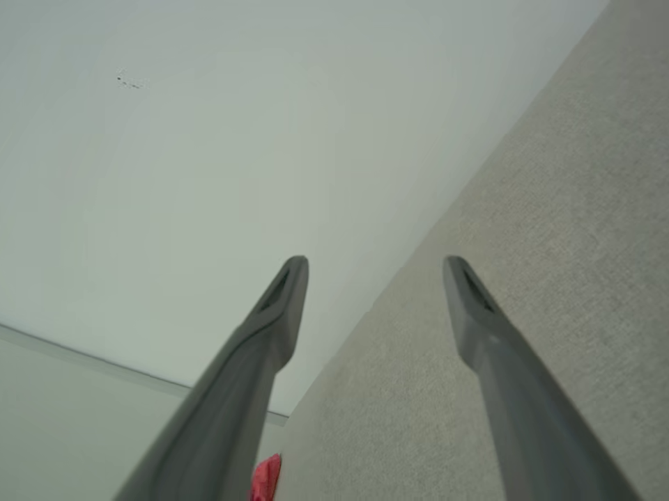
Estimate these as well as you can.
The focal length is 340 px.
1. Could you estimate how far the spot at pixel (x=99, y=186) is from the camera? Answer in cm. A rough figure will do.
68
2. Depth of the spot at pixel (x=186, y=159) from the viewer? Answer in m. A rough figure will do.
0.63
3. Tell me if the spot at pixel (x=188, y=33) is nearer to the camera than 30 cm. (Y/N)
N
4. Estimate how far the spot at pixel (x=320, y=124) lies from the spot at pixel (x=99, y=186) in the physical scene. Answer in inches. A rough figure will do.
17
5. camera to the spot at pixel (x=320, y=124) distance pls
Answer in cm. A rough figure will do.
56
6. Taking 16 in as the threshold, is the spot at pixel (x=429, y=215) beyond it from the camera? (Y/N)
Y
